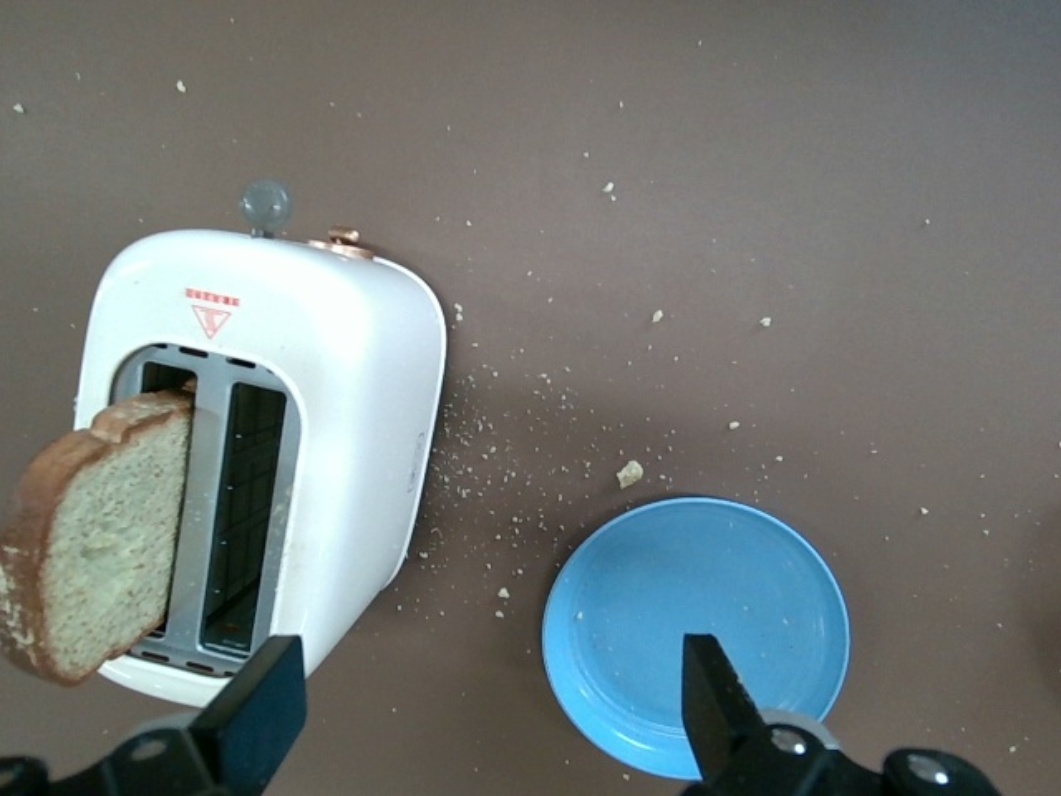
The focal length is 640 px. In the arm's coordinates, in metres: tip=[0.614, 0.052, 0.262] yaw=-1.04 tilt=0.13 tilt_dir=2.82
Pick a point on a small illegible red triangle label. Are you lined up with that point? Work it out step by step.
Small illegible red triangle label: at (209, 314)
Where the gripper would land: (559, 430)
Gap right in the picture ≈ -0.136 m
Gap up in the picture ≈ 0.084 m
Picture right, in the arm's axes = (cos(yaw), sin(yaw)) = (cos(-1.04), sin(-1.04)) = (0.506, -0.862)
Picture up, in the arm's axes = (-sin(yaw), cos(yaw)) = (0.862, 0.506)
Move = gap right × picture right + gap up × picture up = -0.136 × (0.506, -0.862) + 0.084 × (0.862, 0.506) = (0.004, 0.160) m
New position = tip + move = (0.614, 0.052) + (0.004, 0.160) = (0.618, 0.212) m
Distance to move = √(0.004² + 0.160²) = 0.160 m
Lined up (within 0.02 m)? 0.160 ≥ 0.02, so no
